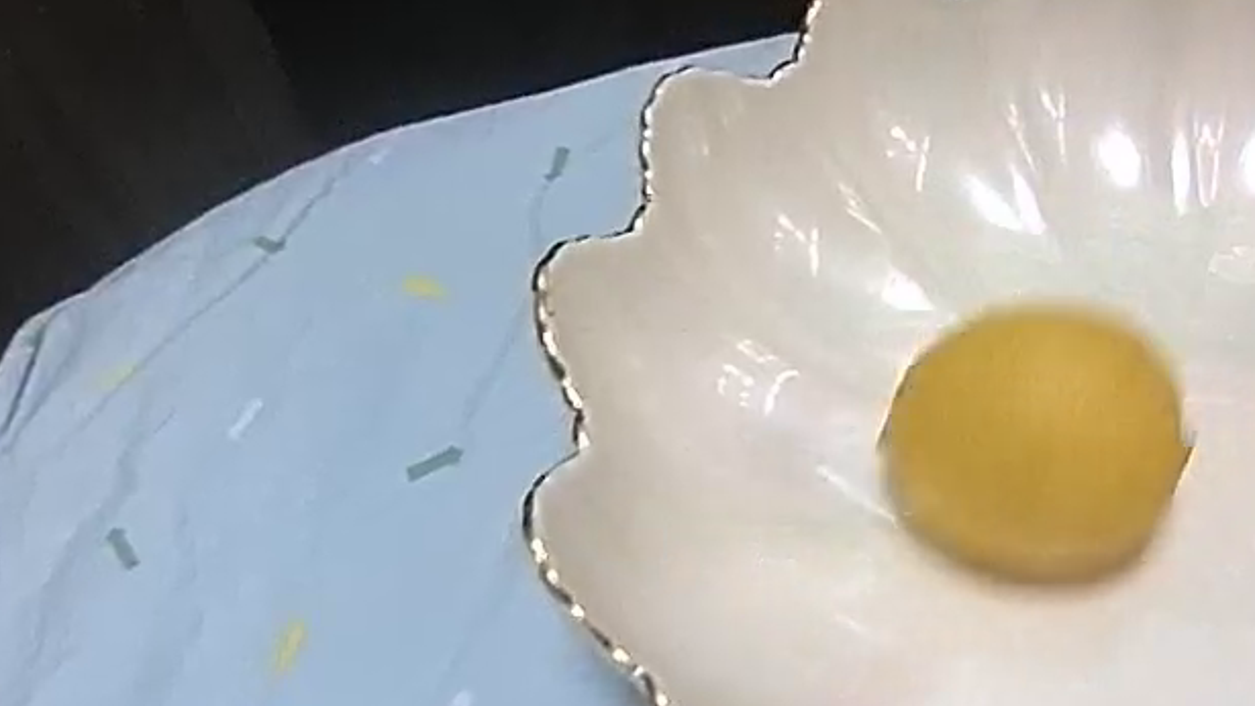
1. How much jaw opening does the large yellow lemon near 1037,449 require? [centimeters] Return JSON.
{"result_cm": 6.0}
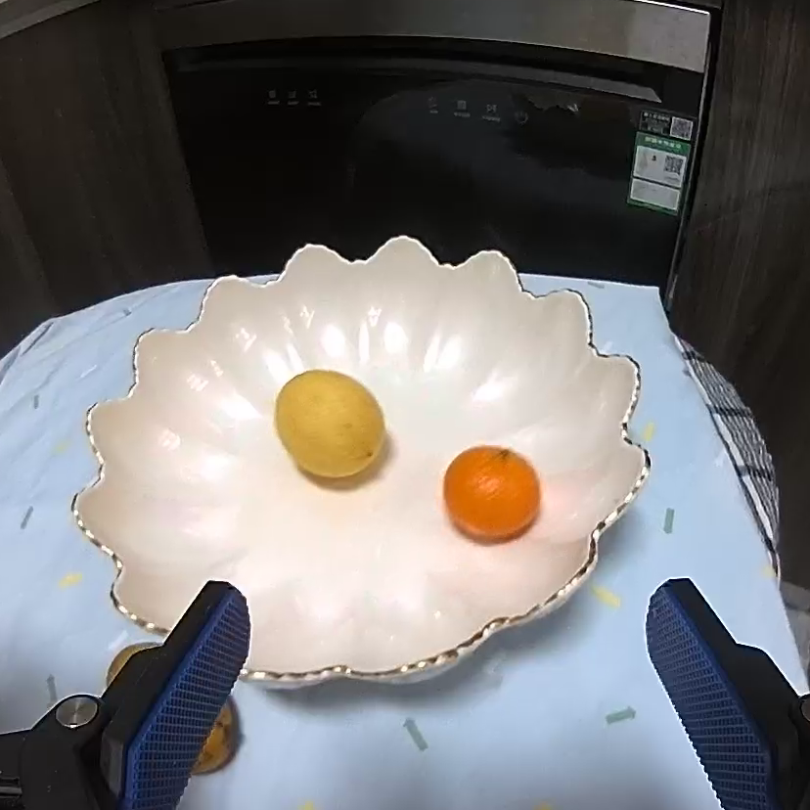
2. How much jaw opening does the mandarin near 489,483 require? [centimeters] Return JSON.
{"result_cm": 4.6}
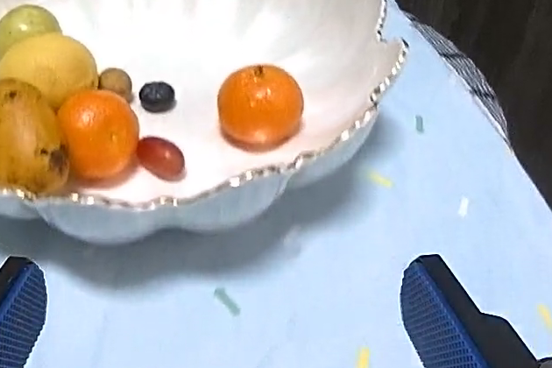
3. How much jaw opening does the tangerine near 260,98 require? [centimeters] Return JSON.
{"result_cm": 4.6}
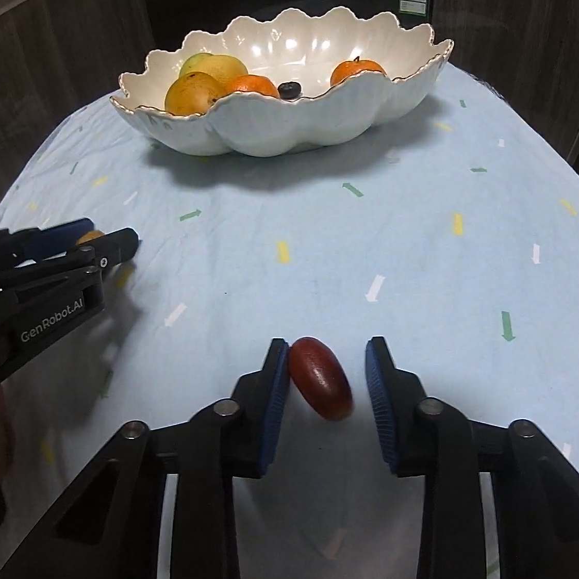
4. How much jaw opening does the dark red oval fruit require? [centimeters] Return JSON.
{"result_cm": 1.7}
